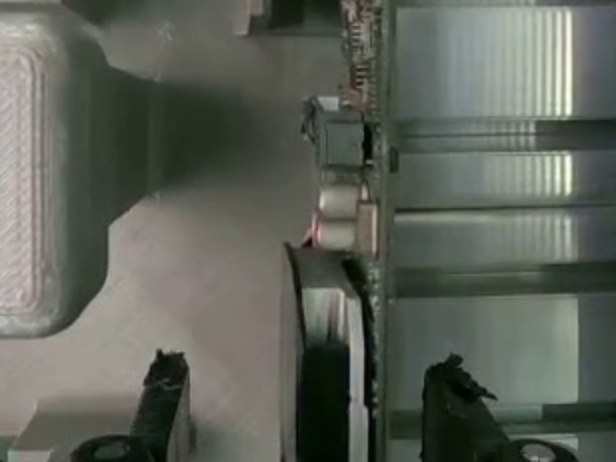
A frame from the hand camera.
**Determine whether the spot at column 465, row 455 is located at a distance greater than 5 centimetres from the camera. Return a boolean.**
True

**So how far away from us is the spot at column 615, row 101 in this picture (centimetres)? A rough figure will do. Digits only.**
22

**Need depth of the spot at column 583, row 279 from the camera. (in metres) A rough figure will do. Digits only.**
0.22

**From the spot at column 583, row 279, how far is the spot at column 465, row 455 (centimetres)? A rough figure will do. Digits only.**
12

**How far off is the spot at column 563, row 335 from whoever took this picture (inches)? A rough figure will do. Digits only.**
9

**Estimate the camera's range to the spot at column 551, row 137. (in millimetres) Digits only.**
218

